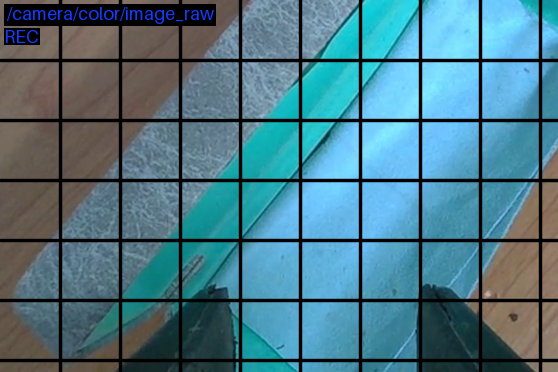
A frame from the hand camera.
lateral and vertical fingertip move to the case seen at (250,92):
left: 1 centimetre, up: 3 centimetres
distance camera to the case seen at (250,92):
10 centimetres
